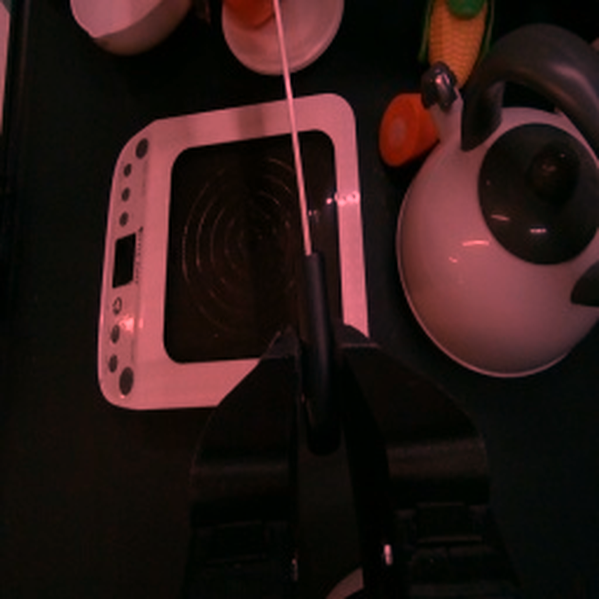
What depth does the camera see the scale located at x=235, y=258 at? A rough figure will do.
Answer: 24 cm
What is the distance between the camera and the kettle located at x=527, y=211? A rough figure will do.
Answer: 17 cm
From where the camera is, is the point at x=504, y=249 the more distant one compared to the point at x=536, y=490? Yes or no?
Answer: No
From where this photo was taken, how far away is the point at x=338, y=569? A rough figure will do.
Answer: 22 cm
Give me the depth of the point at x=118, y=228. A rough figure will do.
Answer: 27 cm
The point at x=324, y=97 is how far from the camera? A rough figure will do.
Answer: 25 cm
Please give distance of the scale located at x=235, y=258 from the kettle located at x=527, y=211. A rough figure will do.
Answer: 17 cm
